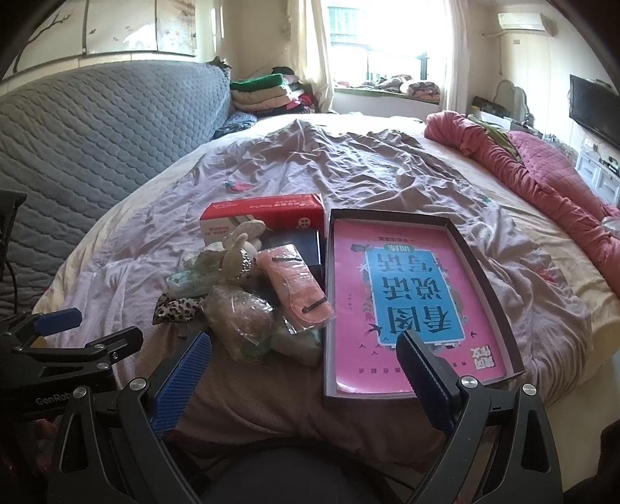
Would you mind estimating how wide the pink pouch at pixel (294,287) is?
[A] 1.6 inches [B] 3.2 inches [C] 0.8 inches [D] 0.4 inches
A
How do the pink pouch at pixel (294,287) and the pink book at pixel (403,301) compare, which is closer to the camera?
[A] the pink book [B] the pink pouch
B
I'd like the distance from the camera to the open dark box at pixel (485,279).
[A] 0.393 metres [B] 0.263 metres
B
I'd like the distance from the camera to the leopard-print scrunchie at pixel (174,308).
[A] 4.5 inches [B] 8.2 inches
B
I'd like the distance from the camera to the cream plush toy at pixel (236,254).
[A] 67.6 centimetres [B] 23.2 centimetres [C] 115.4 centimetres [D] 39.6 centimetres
B
